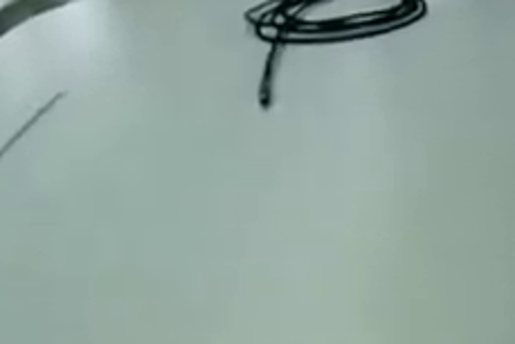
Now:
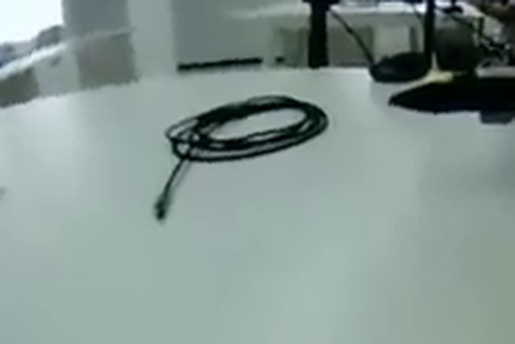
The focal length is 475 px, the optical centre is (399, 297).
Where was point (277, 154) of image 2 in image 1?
[379, 37]
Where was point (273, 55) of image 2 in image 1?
out of view
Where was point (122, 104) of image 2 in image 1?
out of view
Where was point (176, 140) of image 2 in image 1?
[259, 23]
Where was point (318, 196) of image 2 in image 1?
[444, 81]
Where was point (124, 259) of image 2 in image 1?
[233, 151]
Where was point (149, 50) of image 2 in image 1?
out of view
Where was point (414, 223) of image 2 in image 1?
out of view
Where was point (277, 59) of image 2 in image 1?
out of view
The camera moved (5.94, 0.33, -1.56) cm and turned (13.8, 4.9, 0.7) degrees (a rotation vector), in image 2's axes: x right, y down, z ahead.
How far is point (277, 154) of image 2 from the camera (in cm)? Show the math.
In image 1: (379, 37)
Lens distortion: too large to triangulate
Estimated depth ≈ 38.9 cm
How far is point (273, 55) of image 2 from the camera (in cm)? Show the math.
In image 1: out of view, so can't triangulate
Estimated depth ≈ 197.3 cm
